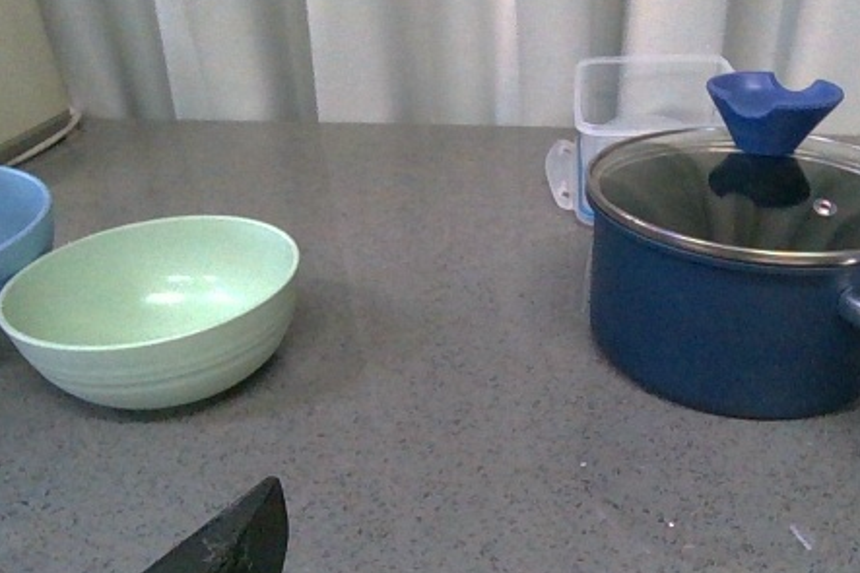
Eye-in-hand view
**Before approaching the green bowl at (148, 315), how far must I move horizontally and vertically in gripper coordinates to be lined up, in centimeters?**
left by 21.8; down by 13.8

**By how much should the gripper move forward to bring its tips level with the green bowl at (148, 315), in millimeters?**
294

